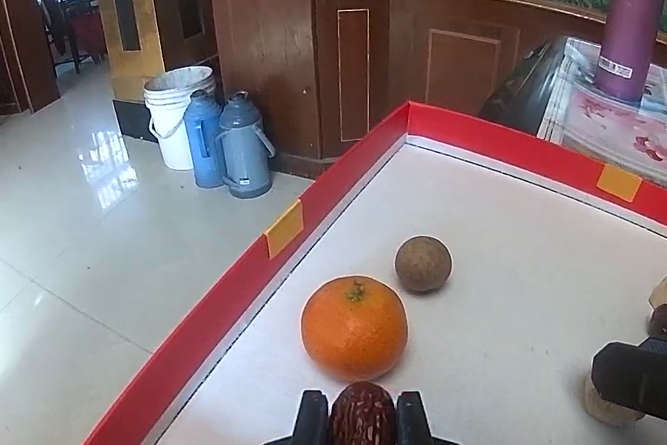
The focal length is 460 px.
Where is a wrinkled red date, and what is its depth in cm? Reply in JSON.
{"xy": [363, 434], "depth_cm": 10.9}
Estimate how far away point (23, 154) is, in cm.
200.9
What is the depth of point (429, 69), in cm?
132.9
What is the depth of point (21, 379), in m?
0.996
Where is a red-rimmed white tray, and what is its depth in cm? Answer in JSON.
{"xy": [337, 172], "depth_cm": 20.1}
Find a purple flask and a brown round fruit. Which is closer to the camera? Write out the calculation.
Purple flask: pixel (636, 9), depth ≈ 35.0 cm
Brown round fruit: pixel (423, 264), depth ≈ 17.0 cm
Comparison: 17.0 < 35.0
Answer: brown round fruit
